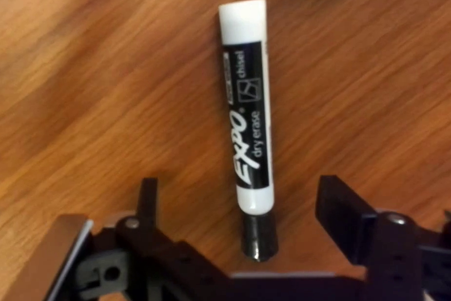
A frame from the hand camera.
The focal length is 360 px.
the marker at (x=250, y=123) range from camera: 141 millimeters.
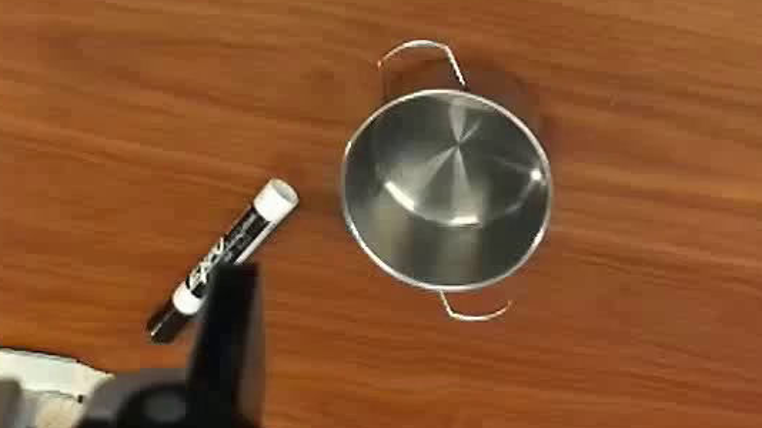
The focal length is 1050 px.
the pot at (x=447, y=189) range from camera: 519 millimeters.
